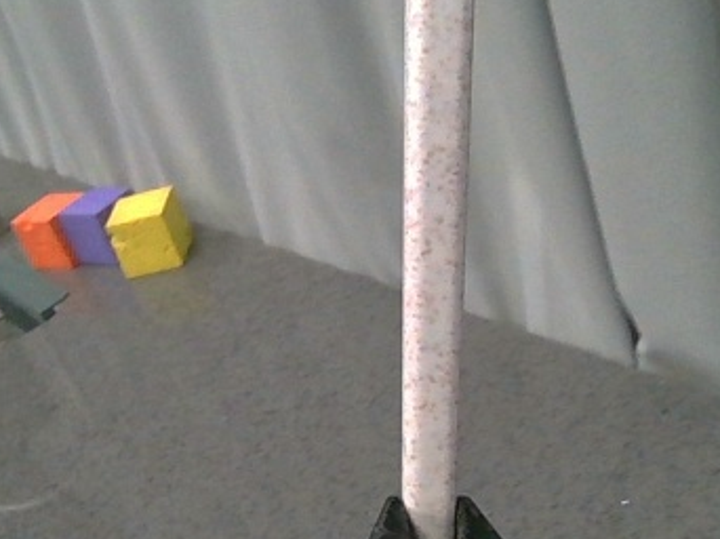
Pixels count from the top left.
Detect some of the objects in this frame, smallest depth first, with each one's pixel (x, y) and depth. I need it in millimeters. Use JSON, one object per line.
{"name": "yellow cube", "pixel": [150, 232], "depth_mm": 770}
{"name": "purple cube", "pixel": [83, 224], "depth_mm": 804}
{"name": "orange cube", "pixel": [36, 228], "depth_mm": 831}

